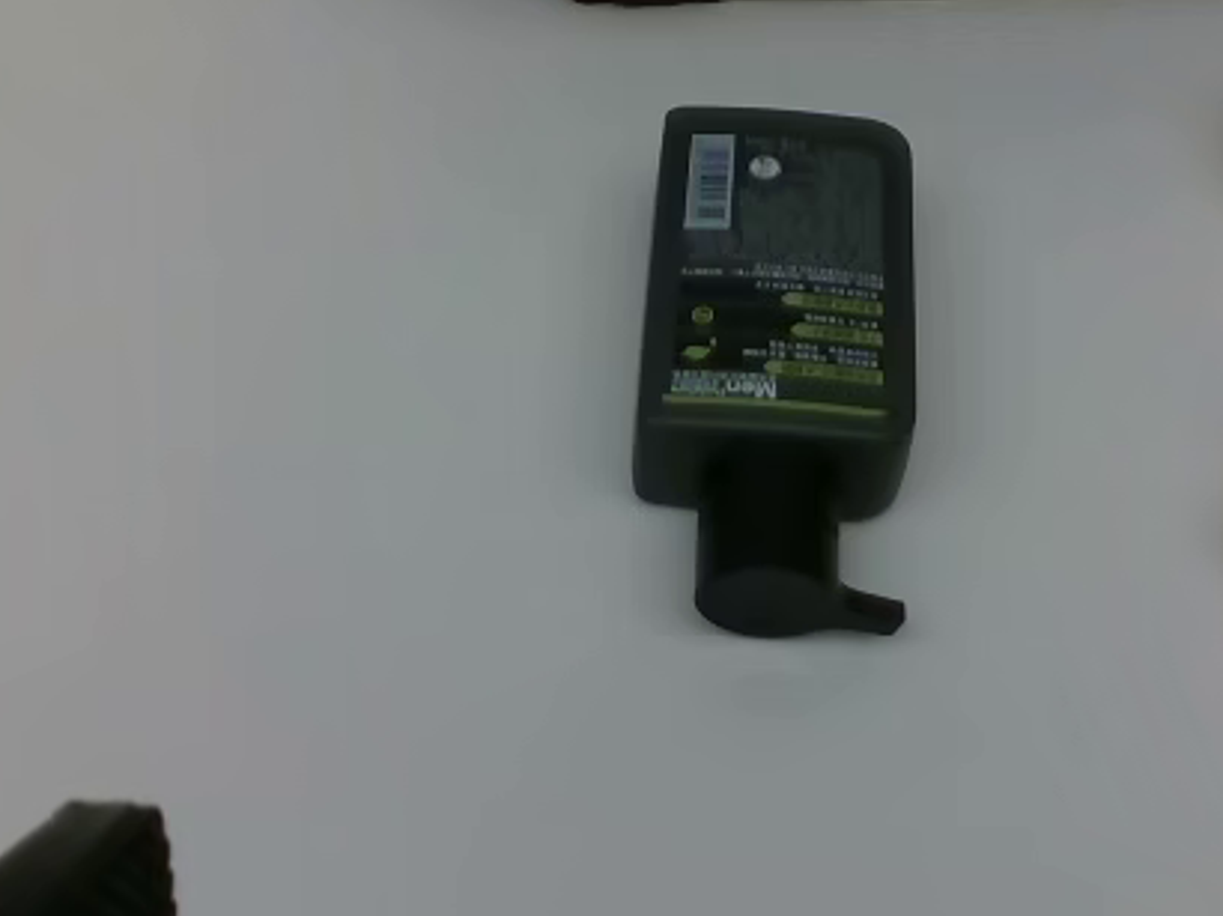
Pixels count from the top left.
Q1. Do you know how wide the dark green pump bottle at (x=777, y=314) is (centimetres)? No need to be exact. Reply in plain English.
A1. My estimate is 6 cm.

